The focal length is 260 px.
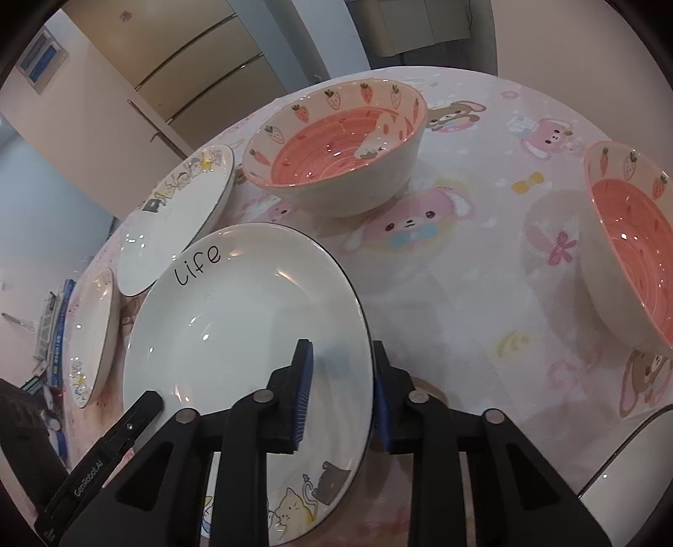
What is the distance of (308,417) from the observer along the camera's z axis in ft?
0.394

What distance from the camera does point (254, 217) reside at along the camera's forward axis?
0.697ft

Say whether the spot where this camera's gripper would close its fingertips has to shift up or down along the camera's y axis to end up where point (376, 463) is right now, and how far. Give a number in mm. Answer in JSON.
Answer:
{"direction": "down", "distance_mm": 56}

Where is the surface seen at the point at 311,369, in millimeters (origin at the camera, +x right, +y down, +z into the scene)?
(-10, 37, 103)

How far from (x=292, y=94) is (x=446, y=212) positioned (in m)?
0.338

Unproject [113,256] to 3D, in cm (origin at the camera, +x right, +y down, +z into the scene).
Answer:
(-40.7, -4.6, 34.3)

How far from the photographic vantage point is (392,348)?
0.414 feet

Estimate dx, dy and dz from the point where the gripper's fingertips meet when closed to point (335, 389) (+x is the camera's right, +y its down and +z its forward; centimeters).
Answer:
(-0.1, 1.6, -1.3)

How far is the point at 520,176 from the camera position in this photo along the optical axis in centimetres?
13.6

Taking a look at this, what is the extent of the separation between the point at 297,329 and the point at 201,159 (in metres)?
0.278

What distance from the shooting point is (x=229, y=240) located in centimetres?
16.9

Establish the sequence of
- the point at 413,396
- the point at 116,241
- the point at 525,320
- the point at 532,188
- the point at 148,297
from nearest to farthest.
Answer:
the point at 413,396 < the point at 525,320 < the point at 532,188 < the point at 148,297 < the point at 116,241

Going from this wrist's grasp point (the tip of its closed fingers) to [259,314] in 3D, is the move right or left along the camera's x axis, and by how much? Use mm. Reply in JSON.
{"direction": "left", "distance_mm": 49}

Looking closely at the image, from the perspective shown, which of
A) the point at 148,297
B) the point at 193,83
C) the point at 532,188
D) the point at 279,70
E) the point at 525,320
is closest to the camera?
the point at 525,320

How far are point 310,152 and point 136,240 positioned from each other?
267 mm

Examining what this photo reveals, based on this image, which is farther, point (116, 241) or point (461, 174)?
point (116, 241)

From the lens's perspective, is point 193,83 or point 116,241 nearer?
point 116,241

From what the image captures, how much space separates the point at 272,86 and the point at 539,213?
1.221 meters

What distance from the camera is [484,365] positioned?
10.4 cm

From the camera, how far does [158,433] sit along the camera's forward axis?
53mm

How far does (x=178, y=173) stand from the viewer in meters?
0.293

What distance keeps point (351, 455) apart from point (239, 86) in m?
1.267

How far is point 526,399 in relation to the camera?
88 millimetres

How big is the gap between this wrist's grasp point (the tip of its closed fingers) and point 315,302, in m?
0.030

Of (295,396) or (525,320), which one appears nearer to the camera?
(295,396)

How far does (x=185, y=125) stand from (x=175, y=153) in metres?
0.370

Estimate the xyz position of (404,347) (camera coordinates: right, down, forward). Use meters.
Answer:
(0.035, 0.033, 0.124)
